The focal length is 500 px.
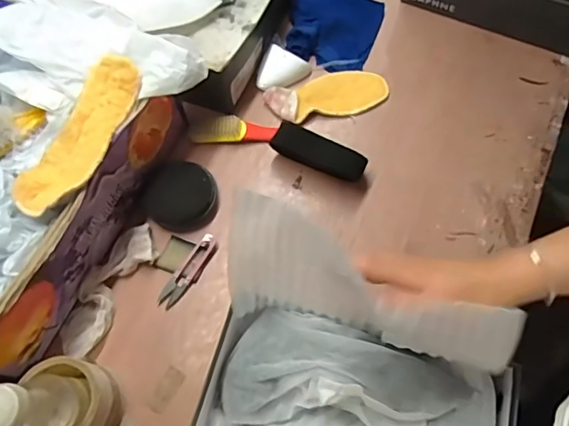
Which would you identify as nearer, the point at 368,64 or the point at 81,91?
the point at 81,91

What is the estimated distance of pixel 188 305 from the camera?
0.636 metres

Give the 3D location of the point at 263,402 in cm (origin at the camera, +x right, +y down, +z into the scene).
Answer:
(-2.0, 19.0, 51.8)

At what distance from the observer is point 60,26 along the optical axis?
0.589 m

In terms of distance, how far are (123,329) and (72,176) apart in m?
0.196

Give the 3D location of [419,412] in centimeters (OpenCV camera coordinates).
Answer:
(13.2, 19.5, 50.1)

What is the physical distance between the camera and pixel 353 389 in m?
0.495

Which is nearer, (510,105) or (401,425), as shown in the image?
(401,425)

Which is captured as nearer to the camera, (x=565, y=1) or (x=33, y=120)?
(x=33, y=120)

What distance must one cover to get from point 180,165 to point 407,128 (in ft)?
1.061

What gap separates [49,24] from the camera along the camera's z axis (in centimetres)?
58.8

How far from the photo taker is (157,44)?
1.911ft

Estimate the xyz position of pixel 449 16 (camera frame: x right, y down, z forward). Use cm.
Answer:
(26.3, -31.4, 78.1)

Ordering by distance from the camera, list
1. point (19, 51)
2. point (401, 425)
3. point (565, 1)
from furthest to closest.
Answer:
point (565, 1), point (19, 51), point (401, 425)

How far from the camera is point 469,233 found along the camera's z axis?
2.104ft

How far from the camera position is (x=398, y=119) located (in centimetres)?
72.0

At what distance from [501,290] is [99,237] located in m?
0.457

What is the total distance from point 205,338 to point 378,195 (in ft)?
0.943

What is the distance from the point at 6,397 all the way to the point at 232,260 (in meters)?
0.216

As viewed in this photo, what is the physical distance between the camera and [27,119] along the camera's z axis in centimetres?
59.9

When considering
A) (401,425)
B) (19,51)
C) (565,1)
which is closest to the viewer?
(401,425)

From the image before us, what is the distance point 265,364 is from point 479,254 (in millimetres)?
304

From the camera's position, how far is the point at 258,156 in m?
0.712
